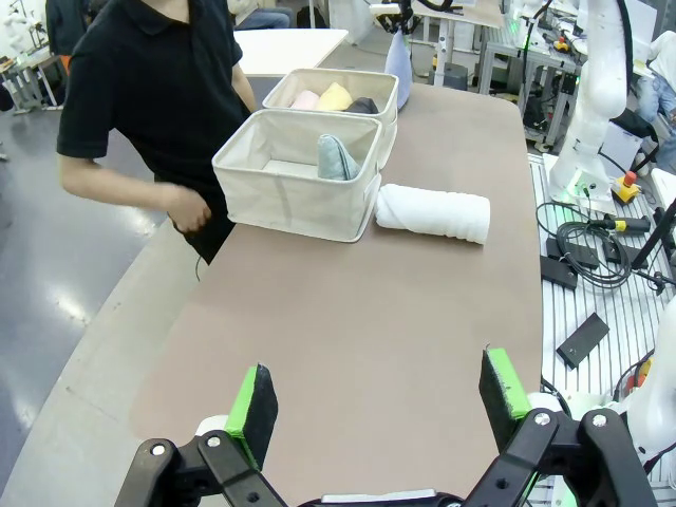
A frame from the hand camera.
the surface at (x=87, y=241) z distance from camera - 78.1 inches
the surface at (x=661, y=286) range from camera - 27.2 inches
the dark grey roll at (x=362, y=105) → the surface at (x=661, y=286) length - 34.6 inches
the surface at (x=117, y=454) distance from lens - 47.6 inches
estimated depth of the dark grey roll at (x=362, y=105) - 34.9 inches
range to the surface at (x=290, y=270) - 26.3 inches
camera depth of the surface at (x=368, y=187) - 27.3 inches
